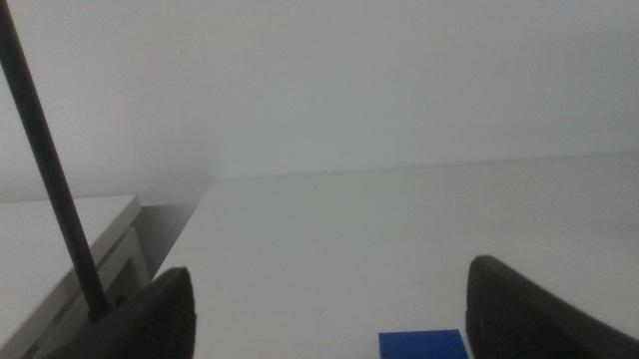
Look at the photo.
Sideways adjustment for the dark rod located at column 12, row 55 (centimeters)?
24.5 cm to the left
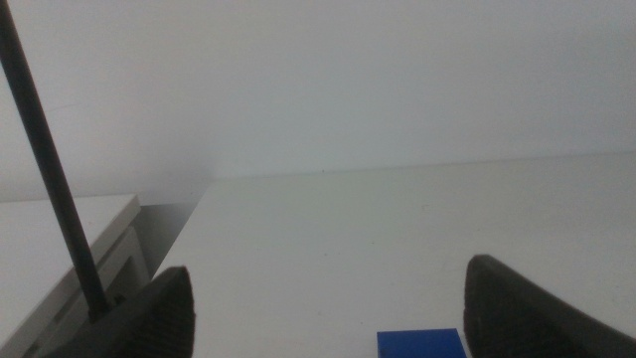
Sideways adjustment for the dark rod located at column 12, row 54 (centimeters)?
24.5 cm to the left
